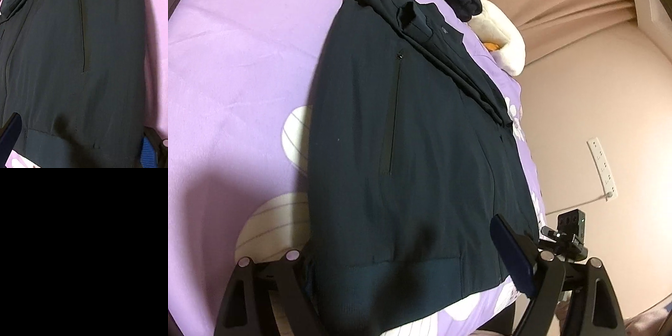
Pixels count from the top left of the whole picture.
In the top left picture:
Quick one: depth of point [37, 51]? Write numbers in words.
two hundred seven millimetres
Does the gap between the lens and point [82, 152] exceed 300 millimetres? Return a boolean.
false
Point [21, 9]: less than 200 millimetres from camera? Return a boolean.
false
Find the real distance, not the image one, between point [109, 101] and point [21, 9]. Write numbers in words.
three hundred eighty-two millimetres
